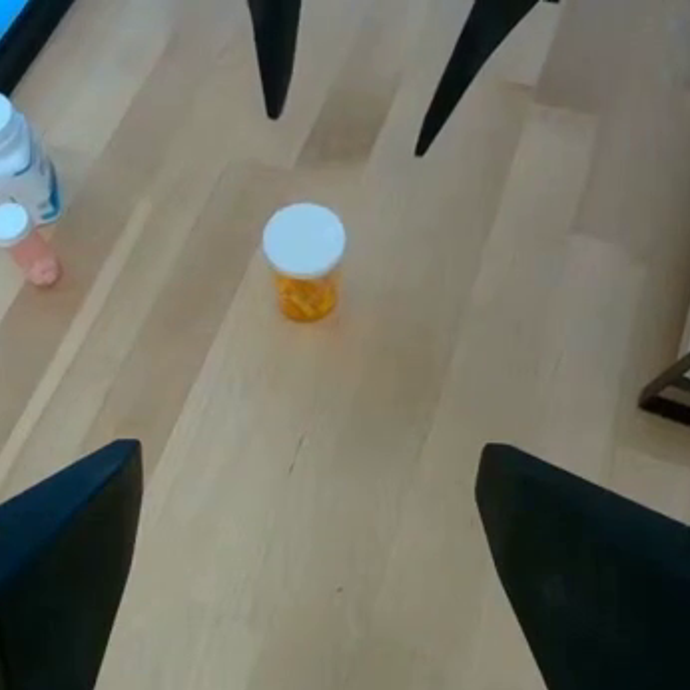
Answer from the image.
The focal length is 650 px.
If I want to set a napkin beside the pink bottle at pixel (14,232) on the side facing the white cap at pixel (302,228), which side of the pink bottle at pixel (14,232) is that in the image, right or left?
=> Right.
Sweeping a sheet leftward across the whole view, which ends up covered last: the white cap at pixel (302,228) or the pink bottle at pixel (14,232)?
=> The pink bottle.
